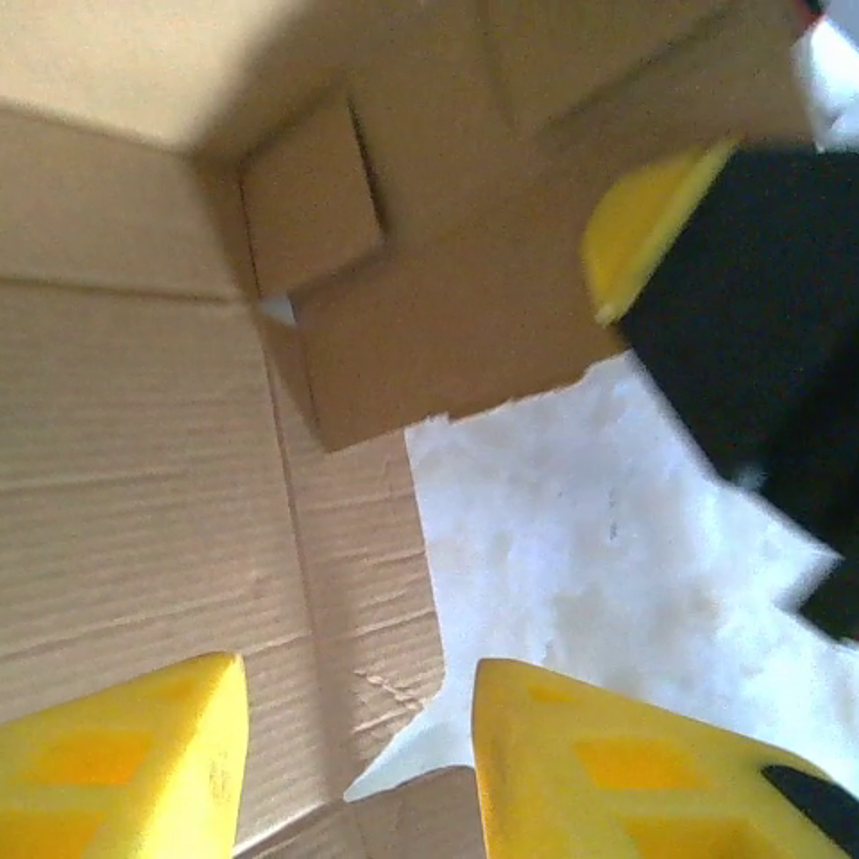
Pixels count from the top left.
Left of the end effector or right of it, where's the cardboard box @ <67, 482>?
I'm going with left.

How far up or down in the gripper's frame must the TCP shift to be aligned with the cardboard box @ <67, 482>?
You'd move 2.1 cm down.

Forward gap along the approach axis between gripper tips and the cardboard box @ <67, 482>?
Looks like 9.2 cm.

